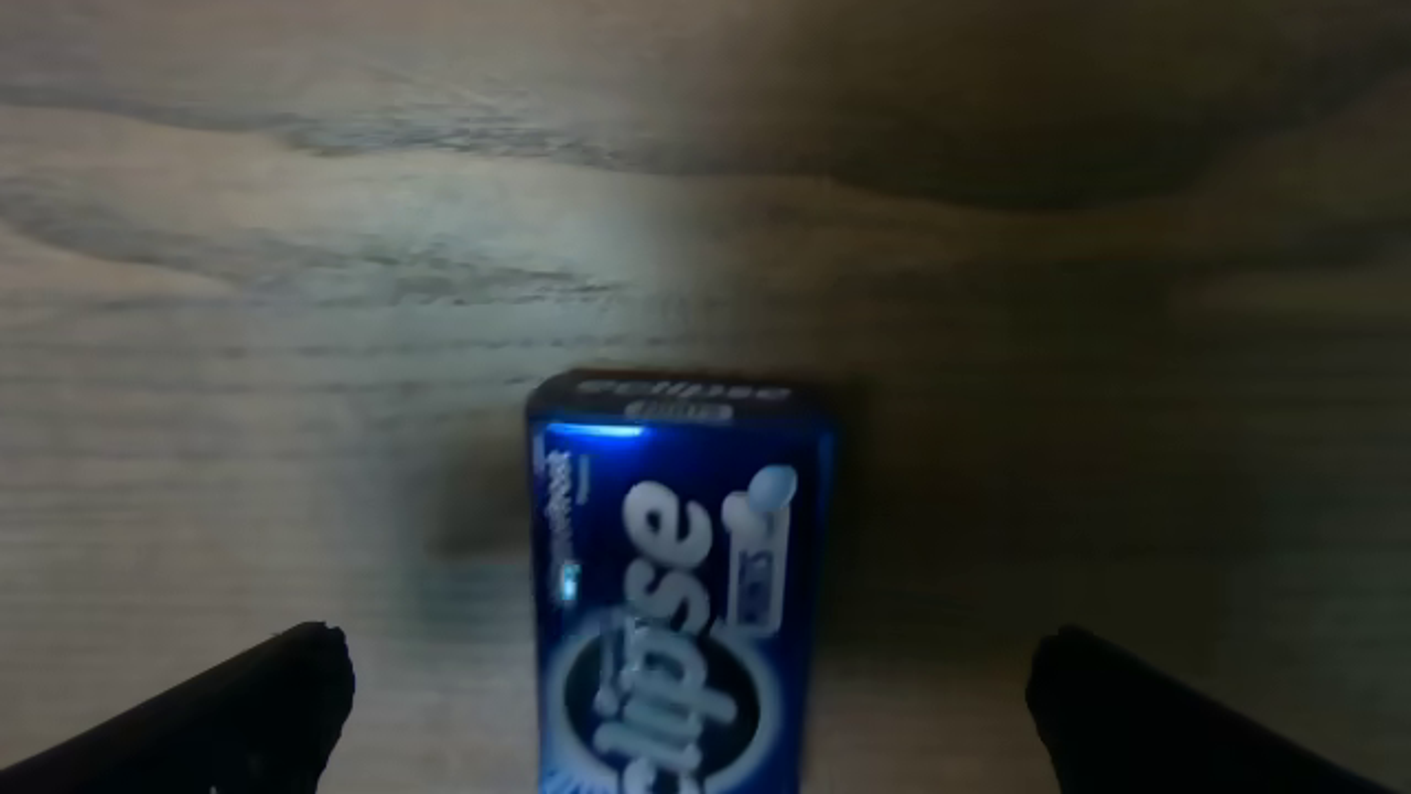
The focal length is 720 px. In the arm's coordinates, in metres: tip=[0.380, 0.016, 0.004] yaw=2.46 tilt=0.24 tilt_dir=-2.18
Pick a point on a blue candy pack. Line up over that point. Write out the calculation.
Blue candy pack: pixel (677, 561)
Where the gripper would land: (703, 625)
Gap right in the image: about -0.004 m
Gap up in the image: about 0.011 m
Image right, in the arm's axes = (cos(yaw), sin(yaw)) = (cos(2.46), sin(2.46)) = (-0.777, 0.630)
Image up, in the arm's axes = (-sin(yaw), cos(yaw)) = (-0.630, -0.777)
Move = gap right * image right + gap up * image up = -0.004 * (-0.777, 0.630) + 0.011 * (-0.630, -0.777) = (-0.004, -0.011) m
Goal = tip + move = (0.380, 0.016) + (-0.004, -0.011) = (0.376, 0.005) m
Distance to move = sqrt((-0.004)^2 + (-0.011)^2) = 0.012 m
Lined up before moving (within 0.02 m)? 0.012 < 0.02, so yes
